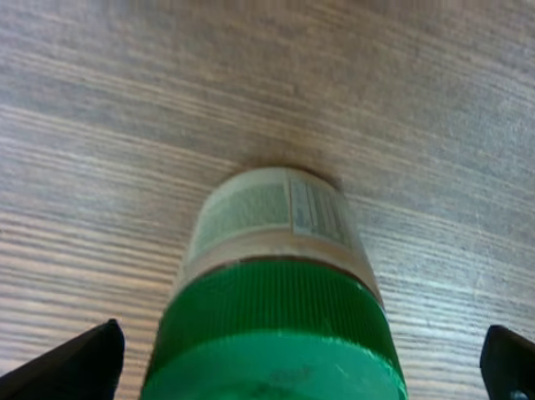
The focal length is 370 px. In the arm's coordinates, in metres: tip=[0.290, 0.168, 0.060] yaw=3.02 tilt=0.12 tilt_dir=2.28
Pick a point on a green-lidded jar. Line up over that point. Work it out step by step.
Green-lidded jar: pixel (274, 344)
Spot straight below the gripper: (301, 342)
Gap right in the picture ≈ -0.007 m
Gap up in the picture ≈ 0.015 m
Picture right, in the arm's axes = (cos(yaw), sin(yaw)) = (cos(3.02), sin(3.02)) = (-0.993, 0.121)
Picture up, in the arm's axes = (-sin(yaw), cos(yaw)) = (-0.121, -0.993)
Move = gap right × picture right + gap up × picture up = -0.007 × (-0.993, 0.121) + 0.015 × (-0.121, -0.993) = (0.005, -0.016) m
Target = tip + move = (0.290, 0.168) + (0.005, -0.016) = (0.295, 0.152) m
Distance to move = √(0.005² + (-0.016)²) = 0.017 m
Already lined up (within 0.02 m)? 0.017 < 0.02, so yes
